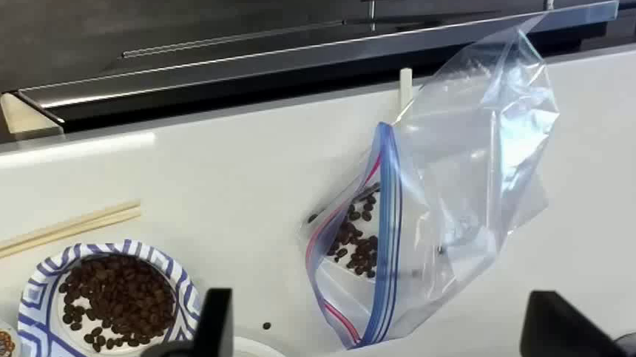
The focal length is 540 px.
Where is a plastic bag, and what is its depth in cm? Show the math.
Location: (446, 178)
Edges: (388, 124), (500, 247)
Apparent span = sqrt((500 - 388)**2 + (247 - 124)**2) = 166 px
Actual span ~ 14.1 cm
Depth = focal length * actual span / apparent span = 540 * 14.1 / 166 = 45.9 cm
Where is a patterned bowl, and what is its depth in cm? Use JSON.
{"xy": [55, 352], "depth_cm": 47.3}
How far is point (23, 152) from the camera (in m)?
0.436
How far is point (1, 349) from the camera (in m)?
0.441
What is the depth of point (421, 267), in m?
0.442
